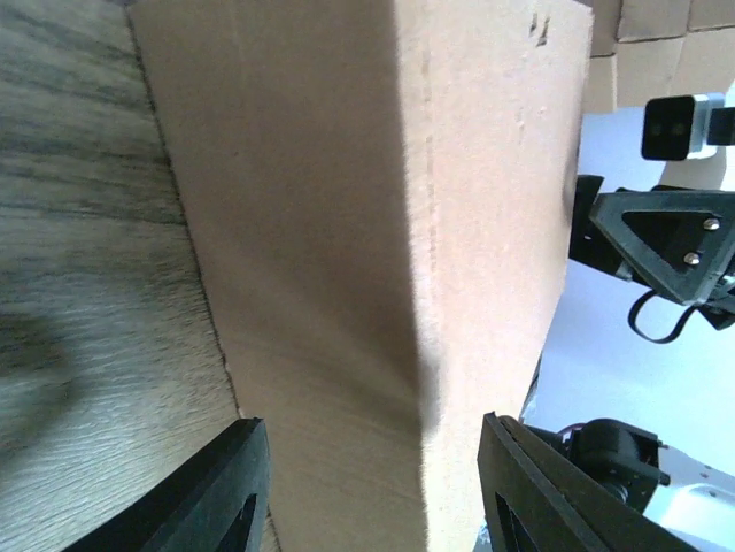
The image puts the surface at (202, 211) at a depth of 10 cm.
The surface at (273, 166) sits 9 cm from the camera.
Comparing the surface at (685, 523) with the surface at (303, 131), the object at greater depth is the surface at (685, 523).
In camera coordinates, the surface at (75, 290) has a depth of 9 cm.
The distance of the surface at (401, 173) from the surface at (48, 51) is about 7 cm.
The camera is separated from the surface at (48, 51) by 8 cm.
